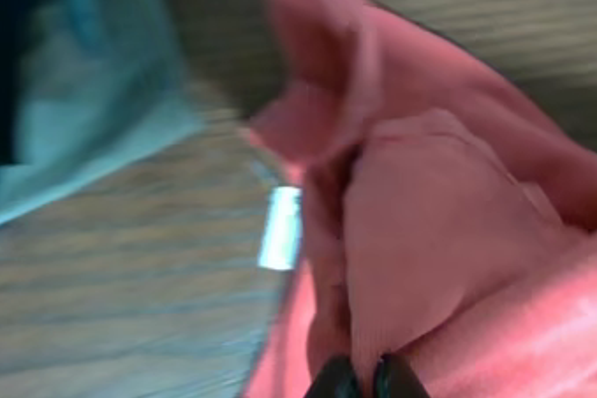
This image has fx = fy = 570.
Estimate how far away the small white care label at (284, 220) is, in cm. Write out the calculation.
True span ≈ 3.4 cm
Edges: (275, 270), (291, 187)
Span in the image = √((291 − 275)² + (270 − 187)²) = 85 px
Distance = focal length × true span ÷ span in the image = 570 × 3.4 ÷ 85 = 22.8 cm
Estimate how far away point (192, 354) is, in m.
0.219
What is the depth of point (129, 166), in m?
0.217
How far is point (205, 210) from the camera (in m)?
0.223
